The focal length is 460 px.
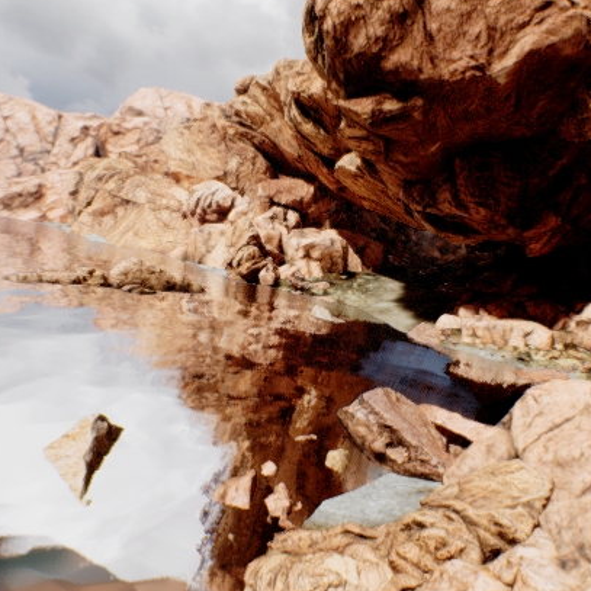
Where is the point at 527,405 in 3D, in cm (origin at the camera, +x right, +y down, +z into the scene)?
(487, 229, 958)

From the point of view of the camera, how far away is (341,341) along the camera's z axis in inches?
1457

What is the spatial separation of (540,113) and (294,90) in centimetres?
3356

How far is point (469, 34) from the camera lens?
3100cm

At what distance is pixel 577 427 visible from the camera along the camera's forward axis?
8.50 m

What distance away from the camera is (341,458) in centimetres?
1679

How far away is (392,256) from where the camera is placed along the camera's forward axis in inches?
2970

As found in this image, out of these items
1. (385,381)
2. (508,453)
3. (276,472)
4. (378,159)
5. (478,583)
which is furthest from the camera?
(378,159)

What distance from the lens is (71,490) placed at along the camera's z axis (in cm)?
1277

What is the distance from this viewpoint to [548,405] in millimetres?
9294

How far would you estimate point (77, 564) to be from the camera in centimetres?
1030

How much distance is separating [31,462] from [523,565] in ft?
42.0

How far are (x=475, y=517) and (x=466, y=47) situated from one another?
32479 millimetres

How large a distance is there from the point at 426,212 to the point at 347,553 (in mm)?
42488

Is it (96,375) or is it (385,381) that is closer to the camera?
(96,375)

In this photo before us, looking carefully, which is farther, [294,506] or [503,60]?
[503,60]

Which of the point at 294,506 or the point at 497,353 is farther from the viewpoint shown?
the point at 497,353

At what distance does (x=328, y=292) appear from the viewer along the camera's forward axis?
62.6m

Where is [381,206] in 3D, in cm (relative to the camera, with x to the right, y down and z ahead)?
(1170, -1207, 6214)

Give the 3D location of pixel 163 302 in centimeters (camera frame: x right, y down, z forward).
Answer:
(-1080, 54, 3880)

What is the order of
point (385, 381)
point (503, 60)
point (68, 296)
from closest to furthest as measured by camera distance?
point (385, 381) → point (503, 60) → point (68, 296)

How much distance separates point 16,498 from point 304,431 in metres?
10.0

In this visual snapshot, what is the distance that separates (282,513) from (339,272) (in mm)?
56461
